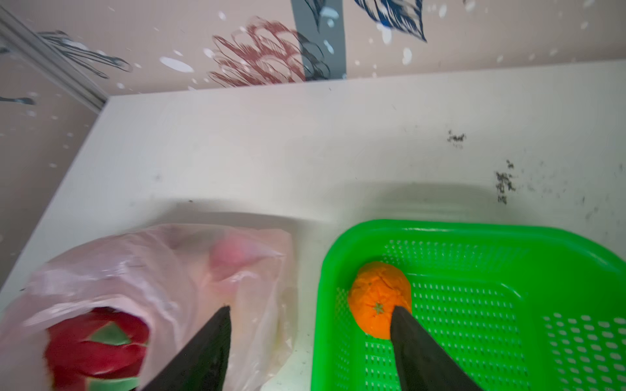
Input: Cutting the print down the middle and keeping only the left piece, would you still have most of the pale pink plastic bag at (x=153, y=270)? Answer in JSON.
Output: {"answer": "yes"}
Input: In the picture, is moving to the pale pink plastic bag at (x=153, y=270) from the centre a move towards or away from the right edge? Answer in JSON.
Output: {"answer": "away from"}
Input: If someone named the wrong side of the orange at (x=376, y=297) for the magenta dragon fruit at (x=98, y=338) from the camera's view, which side would a correction say: right or left? Answer in JSON.
Output: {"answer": "left"}
Input: If every pixel's y is replaced by the image height minus y, which side of the magenta dragon fruit at (x=98, y=338) does the orange at (x=376, y=297) land on, right or left? Answer in JSON.
Output: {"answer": "right"}
